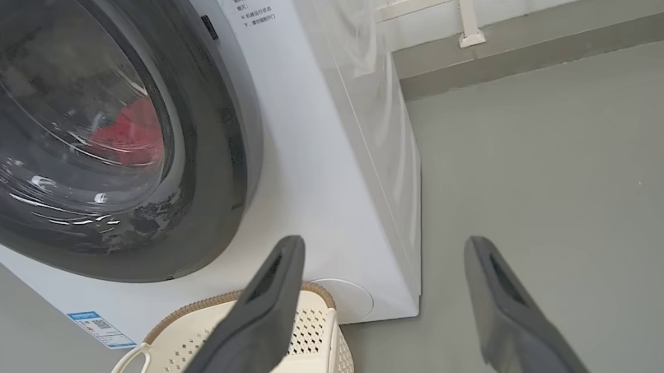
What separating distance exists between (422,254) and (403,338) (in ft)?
0.560

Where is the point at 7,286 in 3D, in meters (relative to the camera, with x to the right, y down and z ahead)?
(-0.954, 0.298, 1.235)

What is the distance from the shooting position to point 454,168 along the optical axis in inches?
34.76

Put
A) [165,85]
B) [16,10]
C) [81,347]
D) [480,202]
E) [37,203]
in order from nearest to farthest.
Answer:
[165,85] < [16,10] < [37,203] < [480,202] < [81,347]

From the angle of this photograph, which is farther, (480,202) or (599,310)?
(480,202)

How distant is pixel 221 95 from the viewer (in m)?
0.354

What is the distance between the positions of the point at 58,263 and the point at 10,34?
0.284 m

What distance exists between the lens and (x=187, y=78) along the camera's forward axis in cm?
35.0

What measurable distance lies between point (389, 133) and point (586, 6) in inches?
37.80

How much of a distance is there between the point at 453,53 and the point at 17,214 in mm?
1115

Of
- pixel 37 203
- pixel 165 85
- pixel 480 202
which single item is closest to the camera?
pixel 165 85

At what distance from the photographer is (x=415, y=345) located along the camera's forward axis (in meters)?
0.573

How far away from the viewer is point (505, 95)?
3.476 ft

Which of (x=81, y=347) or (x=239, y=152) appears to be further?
(x=81, y=347)

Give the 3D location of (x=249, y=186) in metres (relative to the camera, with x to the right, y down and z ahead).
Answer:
(-0.083, 0.001, 0.414)

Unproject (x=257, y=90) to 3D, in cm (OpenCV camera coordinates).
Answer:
(-7.1, -9.0, 40.2)

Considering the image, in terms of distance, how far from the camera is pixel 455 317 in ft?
1.917

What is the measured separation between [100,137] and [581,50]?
44.54 inches

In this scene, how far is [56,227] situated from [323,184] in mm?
350

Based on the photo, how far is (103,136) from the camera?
1.935 feet

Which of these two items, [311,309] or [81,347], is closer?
[311,309]

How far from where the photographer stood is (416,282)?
0.607 m

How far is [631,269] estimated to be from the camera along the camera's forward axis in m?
0.532
